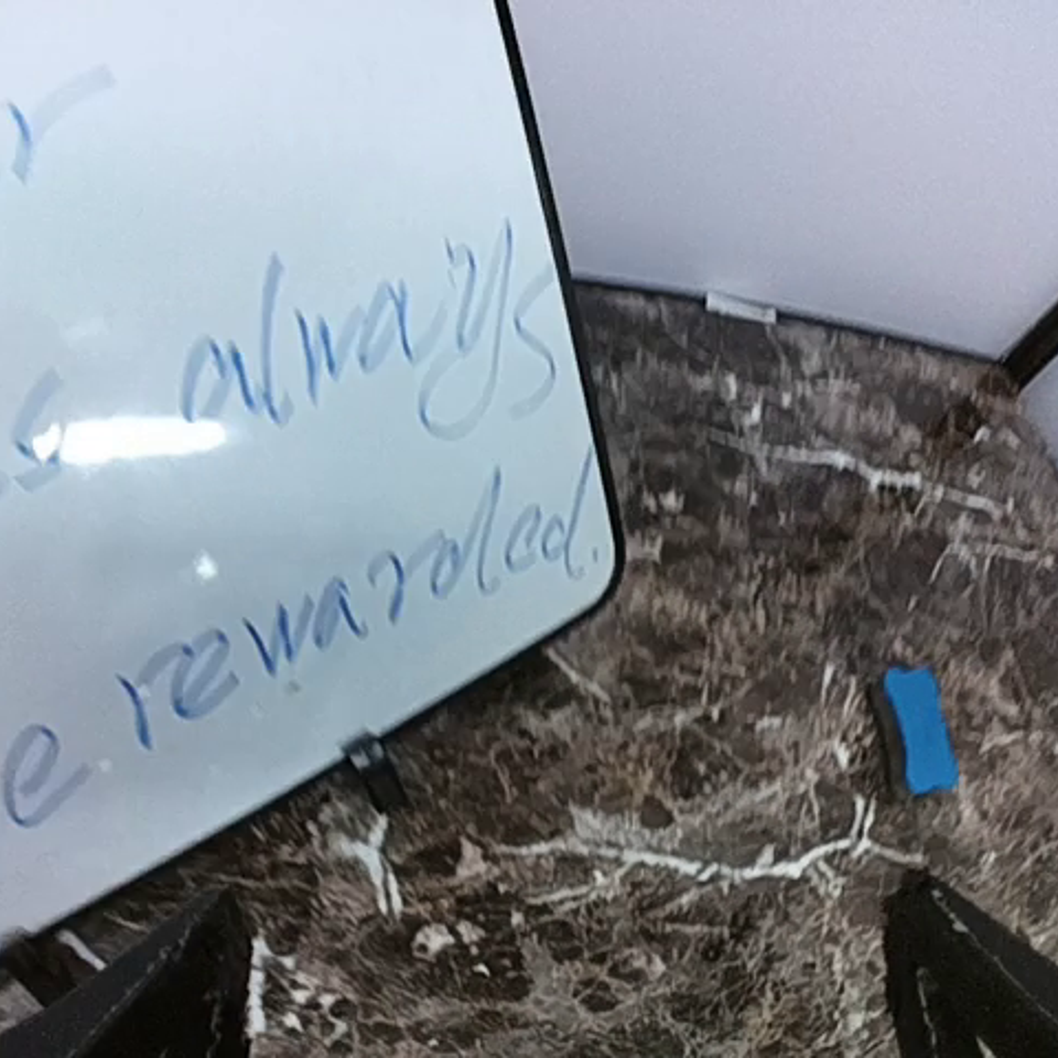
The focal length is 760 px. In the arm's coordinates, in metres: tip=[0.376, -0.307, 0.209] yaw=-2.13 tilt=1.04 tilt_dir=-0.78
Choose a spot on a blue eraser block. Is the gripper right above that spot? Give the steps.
Blue eraser block: at (911, 688)
Going straight down, the gripper lands at: (392, 956)
Error right in the image ≈ 0.248 m
Error up in the image ≈ 0.121 m
Image right, in the arm's axes = (cos(yaw), sin(yaw)) = (cos(-2.13), sin(-2.13)) = (-0.531, -0.848)
Image up, in the arm's axes = (-sin(yaw), cos(yaw)) = (0.848, -0.531)
Move = error right × image right + error up × image up = 0.248 × (-0.531, -0.848) + 0.121 × (0.848, -0.531) = (-0.029, -0.275) m
New position = tip + move = (0.376, -0.307) + (-0.029, -0.275) = (0.347, -0.582) m
Length of the move = √((-0.029)² + (-0.275)²) = 0.277 m
Lined up (within 0.02 m)? 0.277 ≥ 0.02, so no
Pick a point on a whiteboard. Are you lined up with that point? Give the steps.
Whiteboard: at (234, 463)
Going straight down, the gripper lands at: (392, 956)
Error right in the image ≈ -0.072 m
Error up in the image ≈ 0.133 m
Image right, in the arm's axes = (cos(yaw), sin(yaw)) = (cos(-2.13), sin(-2.13)) = (-0.531, -0.848)
Image up, in the arm's axes = (-sin(yaw), cos(yaw)) = (0.848, -0.531)
Move = error right × image right + error up × image up = -0.072 × (-0.531, -0.848) + 0.133 × (0.848, -0.531) = (0.151, -0.010) m
New position = tip + move = (0.376, -0.307) + (0.151, -0.010) = (0.527, -0.317) m
Length of the move = √(0.151² + (-0.010)²) = 0.151 m
Lined up (within 0.02 m)? 0.151 ≥ 0.02, so no
